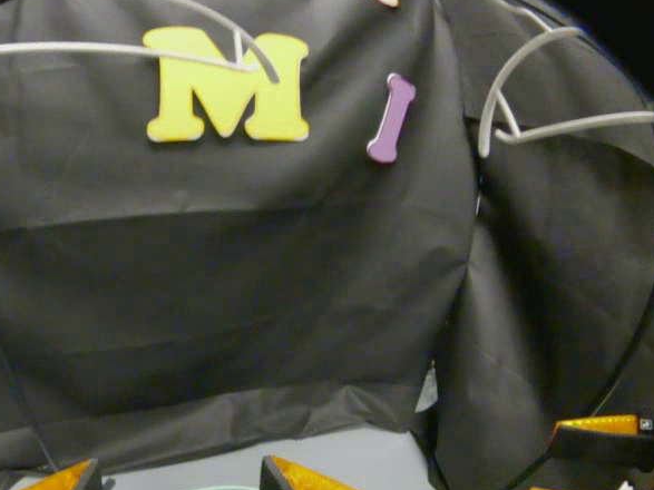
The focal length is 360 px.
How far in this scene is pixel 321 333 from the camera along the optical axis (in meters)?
0.739

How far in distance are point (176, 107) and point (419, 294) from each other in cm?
63.4

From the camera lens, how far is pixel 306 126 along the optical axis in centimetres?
56.4

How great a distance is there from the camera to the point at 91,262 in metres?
0.423

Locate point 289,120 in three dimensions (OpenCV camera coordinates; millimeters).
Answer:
(-42, -224, 542)

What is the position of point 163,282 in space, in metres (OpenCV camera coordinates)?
(-0.252, 0.062, 0.506)

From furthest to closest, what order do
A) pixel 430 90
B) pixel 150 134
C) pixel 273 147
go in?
pixel 430 90 → pixel 273 147 → pixel 150 134

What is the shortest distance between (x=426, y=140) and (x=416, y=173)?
0.085m

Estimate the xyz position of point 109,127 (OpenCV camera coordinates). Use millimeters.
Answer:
(-259, -192, 385)

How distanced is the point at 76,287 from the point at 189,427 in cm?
42.1

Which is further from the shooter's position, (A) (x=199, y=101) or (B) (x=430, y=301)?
(B) (x=430, y=301)

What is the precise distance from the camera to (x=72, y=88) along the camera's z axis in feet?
1.088

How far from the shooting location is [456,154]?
75.9 centimetres

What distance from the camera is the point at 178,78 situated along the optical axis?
0.416 meters

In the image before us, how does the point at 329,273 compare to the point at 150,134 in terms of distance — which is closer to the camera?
the point at 150,134

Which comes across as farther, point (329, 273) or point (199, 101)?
point (329, 273)

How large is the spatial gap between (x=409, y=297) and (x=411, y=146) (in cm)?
36.3

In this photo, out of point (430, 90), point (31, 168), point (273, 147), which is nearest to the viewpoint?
point (31, 168)

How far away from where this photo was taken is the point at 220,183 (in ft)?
1.691

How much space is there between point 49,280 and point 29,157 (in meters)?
0.205

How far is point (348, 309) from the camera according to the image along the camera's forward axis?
2.460 ft

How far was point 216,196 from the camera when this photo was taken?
52.0cm

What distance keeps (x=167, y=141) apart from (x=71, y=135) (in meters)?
0.131
